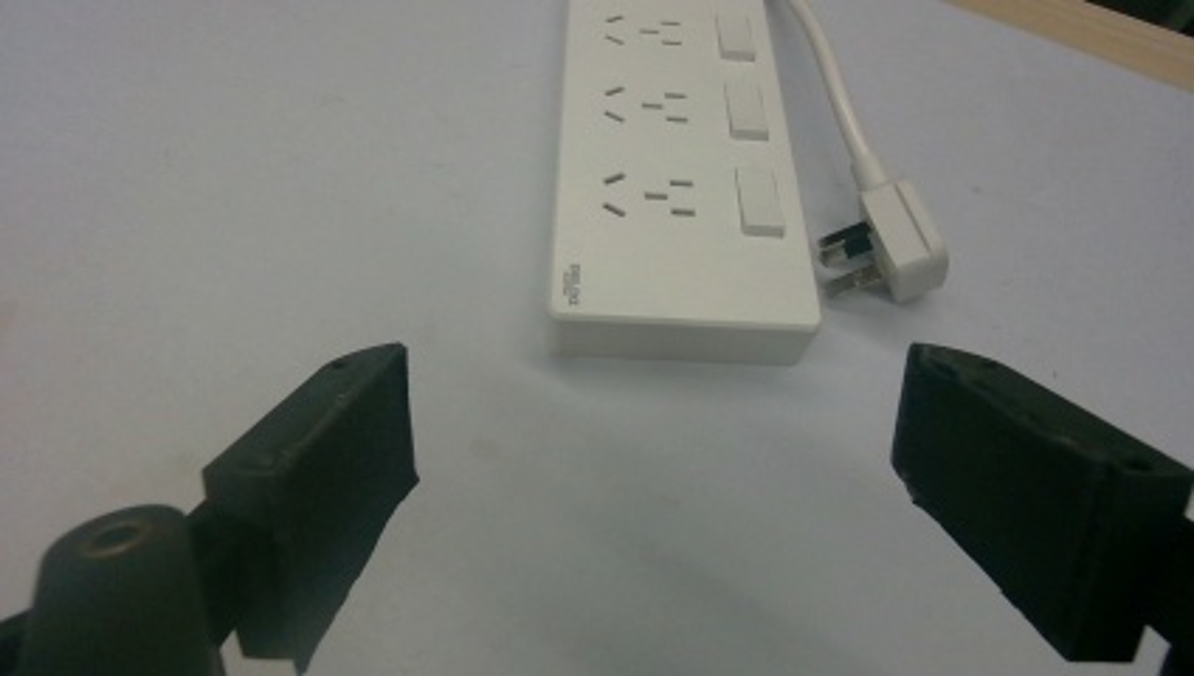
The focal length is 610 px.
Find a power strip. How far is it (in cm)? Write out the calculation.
Location: (682, 260)
Endpoints: (558, 181), (795, 181)
Apparent size = 795 - 558 = 237 px
True size ≈ 8.3 cm
Depth = focal length · true size / apparent size = 610 · 8.3 / 237 = 21.4 cm
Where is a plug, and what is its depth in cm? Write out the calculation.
Location: (896, 238)
Endpoints: (829, 263), (936, 228)
Apparent size = √((936 - 829)² + (263 - 228)²) = 113 px
True size ≈ 4.0 cm
Depth = focal length · true size / apparent size = 610 · 4.0 / 113 = 21.6 cm
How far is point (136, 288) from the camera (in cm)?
20.6
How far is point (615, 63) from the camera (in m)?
0.24
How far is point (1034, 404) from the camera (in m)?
0.07
